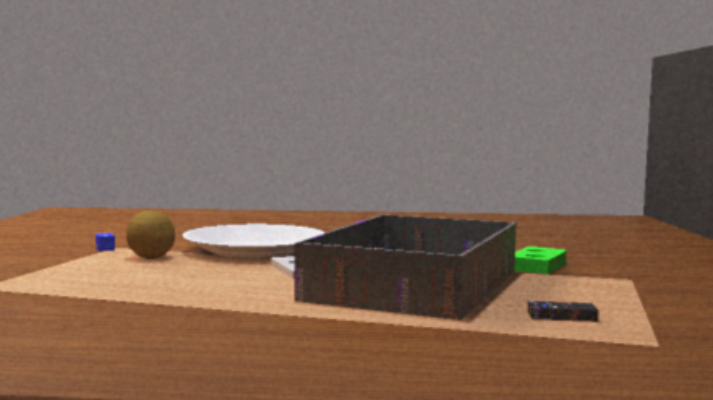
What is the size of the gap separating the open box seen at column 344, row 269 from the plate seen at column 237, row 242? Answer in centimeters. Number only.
7

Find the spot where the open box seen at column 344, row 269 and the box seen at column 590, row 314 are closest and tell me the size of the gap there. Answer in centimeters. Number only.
4

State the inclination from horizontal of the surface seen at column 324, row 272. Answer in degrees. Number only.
90

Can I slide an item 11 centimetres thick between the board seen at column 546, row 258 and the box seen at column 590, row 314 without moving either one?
yes

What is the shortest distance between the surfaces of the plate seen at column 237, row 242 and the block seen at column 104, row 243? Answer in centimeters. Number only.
9

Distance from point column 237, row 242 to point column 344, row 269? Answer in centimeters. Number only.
35

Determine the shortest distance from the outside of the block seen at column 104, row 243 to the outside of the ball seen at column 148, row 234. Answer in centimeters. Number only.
5

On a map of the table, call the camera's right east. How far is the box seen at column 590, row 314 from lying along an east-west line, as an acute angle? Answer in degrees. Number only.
4

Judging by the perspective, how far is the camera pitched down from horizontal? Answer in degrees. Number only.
6

